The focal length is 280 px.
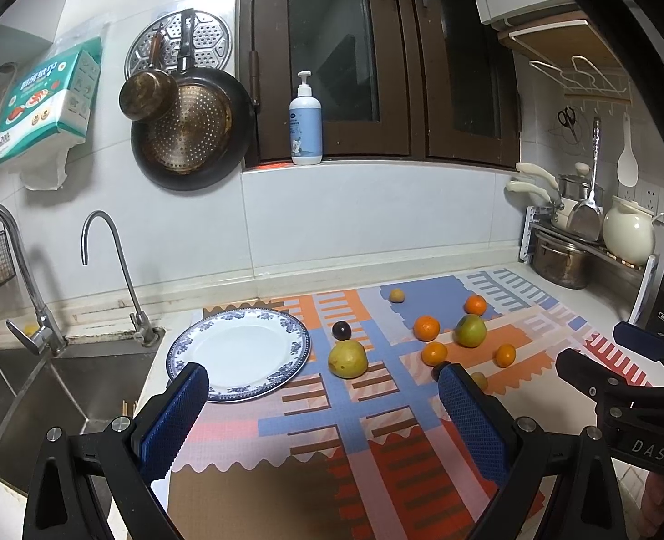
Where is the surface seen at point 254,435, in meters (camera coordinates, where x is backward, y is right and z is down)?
(-0.257, -0.084, 0.179)

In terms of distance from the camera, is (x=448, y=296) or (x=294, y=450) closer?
(x=294, y=450)

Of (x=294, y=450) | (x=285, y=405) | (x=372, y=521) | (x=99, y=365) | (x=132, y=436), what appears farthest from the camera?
(x=99, y=365)

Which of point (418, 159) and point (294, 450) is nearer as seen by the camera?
point (294, 450)

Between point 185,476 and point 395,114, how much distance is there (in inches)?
28.49

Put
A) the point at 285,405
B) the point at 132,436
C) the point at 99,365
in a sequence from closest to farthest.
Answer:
the point at 132,436
the point at 285,405
the point at 99,365

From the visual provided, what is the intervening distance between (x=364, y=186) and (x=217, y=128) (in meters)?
0.294

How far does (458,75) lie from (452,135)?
0.598 feet

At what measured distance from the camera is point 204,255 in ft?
1.653

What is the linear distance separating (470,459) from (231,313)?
1.417 feet

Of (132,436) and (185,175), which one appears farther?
(185,175)

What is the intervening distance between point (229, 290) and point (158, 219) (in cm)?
20.0

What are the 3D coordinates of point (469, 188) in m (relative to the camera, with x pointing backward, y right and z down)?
(-0.587, 0.325, -0.195)

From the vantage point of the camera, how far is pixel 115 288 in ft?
1.548

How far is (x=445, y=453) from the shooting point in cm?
22.4

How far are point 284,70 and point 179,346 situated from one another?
55.5 centimetres

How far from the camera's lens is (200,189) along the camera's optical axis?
0.455m

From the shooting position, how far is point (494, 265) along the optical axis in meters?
0.670

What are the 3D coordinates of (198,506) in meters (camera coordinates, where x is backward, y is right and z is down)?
(-0.167, -0.124, 0.219)

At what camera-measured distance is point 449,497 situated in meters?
0.176

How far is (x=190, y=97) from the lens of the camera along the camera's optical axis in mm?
349

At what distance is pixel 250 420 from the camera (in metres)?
0.276

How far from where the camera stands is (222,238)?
50.1 centimetres
